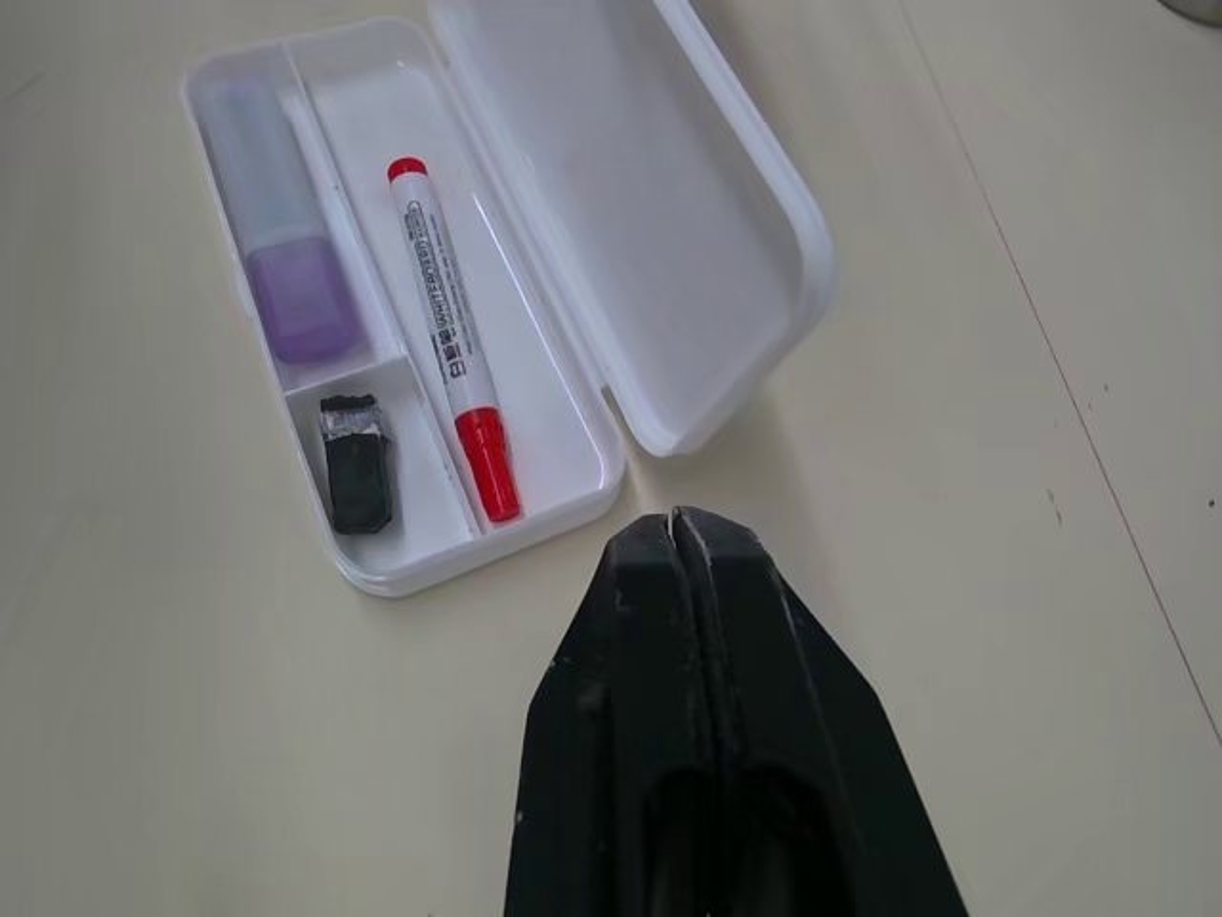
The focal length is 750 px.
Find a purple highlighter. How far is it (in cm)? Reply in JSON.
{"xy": [298, 285], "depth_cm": 22.7}
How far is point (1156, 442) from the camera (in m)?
0.272
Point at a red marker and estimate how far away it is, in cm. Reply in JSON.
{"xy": [440, 277], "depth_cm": 24.2}
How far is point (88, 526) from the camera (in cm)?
21.8
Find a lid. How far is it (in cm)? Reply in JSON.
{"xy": [676, 230], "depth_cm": 18.4}
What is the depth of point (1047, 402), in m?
0.271
